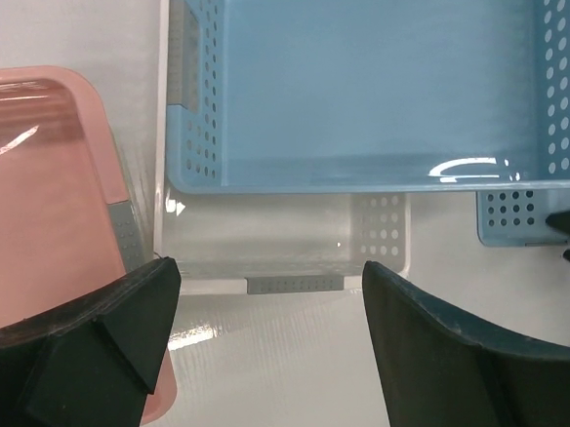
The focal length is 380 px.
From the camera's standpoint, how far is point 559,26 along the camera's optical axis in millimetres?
296

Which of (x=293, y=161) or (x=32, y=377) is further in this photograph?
(x=293, y=161)

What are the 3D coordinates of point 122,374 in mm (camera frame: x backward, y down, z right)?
(-98, 42, -43)

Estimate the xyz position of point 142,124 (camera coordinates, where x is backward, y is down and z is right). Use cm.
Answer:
(-33.3, -7.8, -12.4)

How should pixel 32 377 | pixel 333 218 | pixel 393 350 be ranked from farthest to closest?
pixel 333 218 → pixel 393 350 → pixel 32 377

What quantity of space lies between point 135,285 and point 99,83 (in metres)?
0.275

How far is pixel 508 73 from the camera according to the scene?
32.0 cm

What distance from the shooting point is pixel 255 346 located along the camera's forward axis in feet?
1.174

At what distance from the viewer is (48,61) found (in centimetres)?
31.0

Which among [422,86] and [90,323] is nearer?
[90,323]

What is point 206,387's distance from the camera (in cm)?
33.9

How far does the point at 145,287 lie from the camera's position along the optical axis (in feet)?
0.374

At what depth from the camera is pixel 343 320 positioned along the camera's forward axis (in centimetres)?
39.2

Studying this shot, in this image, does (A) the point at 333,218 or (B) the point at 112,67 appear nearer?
(B) the point at 112,67

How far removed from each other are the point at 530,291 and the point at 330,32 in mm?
410

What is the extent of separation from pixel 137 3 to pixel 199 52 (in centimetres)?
9.5

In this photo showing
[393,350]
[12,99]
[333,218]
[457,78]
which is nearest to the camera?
[393,350]

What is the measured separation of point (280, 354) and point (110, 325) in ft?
0.979

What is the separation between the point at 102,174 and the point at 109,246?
10.3cm

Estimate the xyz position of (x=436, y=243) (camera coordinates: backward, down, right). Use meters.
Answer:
(-0.441, 0.034, 0.175)

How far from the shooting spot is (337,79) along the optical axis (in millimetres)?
333

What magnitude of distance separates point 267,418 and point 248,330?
0.088 m

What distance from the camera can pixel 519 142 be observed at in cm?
31.2
